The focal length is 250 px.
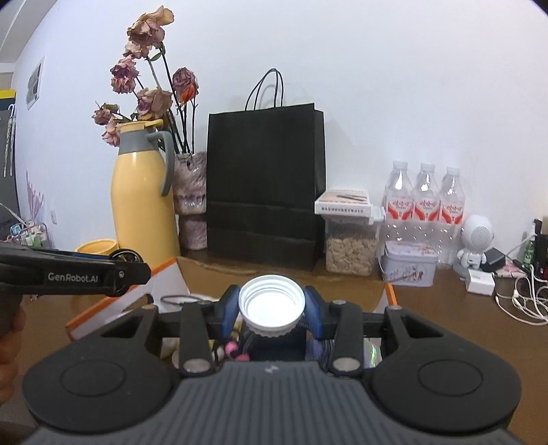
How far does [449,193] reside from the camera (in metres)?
0.441

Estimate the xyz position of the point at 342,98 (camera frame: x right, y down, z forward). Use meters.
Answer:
(0.155, -0.293, 0.506)

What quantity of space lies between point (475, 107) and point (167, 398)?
0.669 meters

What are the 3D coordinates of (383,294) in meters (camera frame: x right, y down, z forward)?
(0.143, 0.086, 0.302)

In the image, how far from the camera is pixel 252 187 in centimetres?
52.1

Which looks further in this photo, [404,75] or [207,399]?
[404,75]

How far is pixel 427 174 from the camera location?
1.506 ft

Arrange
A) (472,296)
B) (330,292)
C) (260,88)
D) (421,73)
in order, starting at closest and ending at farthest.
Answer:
1. (330,292)
2. (472,296)
3. (421,73)
4. (260,88)

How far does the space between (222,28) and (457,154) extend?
2.260ft

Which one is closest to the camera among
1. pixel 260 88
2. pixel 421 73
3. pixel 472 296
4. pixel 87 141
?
pixel 472 296

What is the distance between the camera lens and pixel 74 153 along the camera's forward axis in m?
0.924

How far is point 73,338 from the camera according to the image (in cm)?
18.7

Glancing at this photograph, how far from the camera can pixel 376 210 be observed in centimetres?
46.6

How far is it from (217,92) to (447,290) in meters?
0.711

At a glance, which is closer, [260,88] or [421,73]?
[421,73]

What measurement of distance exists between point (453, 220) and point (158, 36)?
675mm

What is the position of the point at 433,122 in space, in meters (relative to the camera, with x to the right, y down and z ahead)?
(0.351, -0.233, 0.445)

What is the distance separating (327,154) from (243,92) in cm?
26.8

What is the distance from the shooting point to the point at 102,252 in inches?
15.59

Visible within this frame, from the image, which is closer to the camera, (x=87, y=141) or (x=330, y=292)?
(x=330, y=292)

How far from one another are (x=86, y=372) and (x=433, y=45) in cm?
70.5

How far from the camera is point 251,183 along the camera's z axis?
0.520m

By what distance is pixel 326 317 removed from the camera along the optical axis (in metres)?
0.096
